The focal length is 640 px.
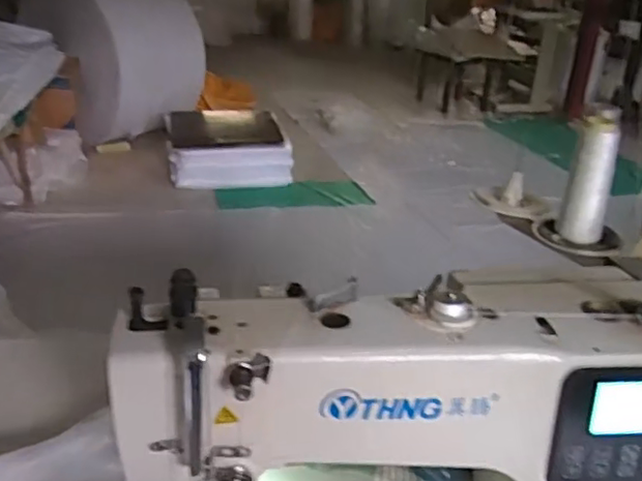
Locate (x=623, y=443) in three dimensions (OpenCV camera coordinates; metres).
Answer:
(0.218, 0.146, 0.470)

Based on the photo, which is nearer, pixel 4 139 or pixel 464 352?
pixel 464 352

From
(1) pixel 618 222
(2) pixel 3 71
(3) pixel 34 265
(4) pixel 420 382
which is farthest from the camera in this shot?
(3) pixel 34 265

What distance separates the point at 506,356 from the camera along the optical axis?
1.443 ft

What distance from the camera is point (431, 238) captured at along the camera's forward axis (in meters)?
2.797

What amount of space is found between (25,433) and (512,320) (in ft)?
1.748

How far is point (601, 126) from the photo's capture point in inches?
33.87

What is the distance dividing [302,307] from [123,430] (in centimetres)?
14.5

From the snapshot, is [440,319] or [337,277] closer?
[440,319]

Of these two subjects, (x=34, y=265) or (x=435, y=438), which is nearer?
(x=435, y=438)

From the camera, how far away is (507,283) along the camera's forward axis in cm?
53.5

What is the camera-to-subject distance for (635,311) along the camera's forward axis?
0.485 metres

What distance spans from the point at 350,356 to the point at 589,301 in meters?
0.208

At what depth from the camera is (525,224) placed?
0.995 metres

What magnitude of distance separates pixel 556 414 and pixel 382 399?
0.126 metres

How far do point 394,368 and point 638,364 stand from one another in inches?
6.77

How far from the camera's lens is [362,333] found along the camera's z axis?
0.444 m

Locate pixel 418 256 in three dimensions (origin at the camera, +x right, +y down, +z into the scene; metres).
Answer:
(0.417, 0.066, 2.745)

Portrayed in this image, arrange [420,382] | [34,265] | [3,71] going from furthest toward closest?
[34,265]
[3,71]
[420,382]

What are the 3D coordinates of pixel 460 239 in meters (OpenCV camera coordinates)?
(0.587, -0.004, 2.718)

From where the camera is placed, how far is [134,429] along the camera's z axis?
0.420 metres

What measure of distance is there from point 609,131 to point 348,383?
0.606 metres

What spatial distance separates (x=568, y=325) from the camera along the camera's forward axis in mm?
470
